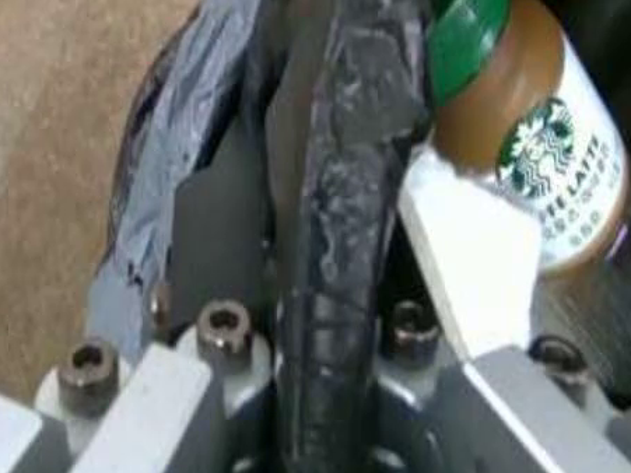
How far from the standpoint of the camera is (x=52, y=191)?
17.82 inches

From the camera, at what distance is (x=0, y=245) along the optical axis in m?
0.429

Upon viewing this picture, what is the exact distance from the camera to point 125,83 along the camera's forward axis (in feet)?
1.626

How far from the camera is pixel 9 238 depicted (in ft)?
1.420
